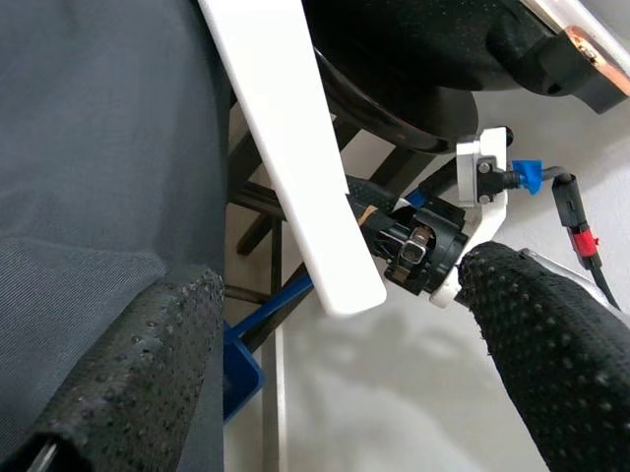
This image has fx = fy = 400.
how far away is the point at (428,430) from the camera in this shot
Somewhere near 20.8 in.
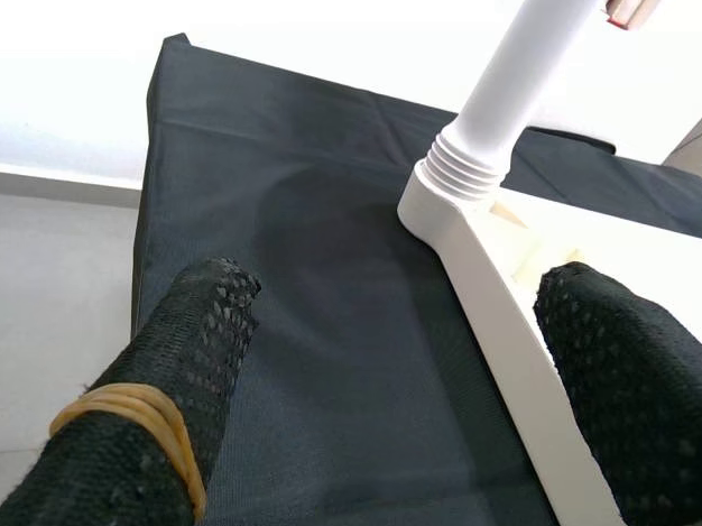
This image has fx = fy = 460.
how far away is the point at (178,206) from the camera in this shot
Somewhere near 9.4 in.
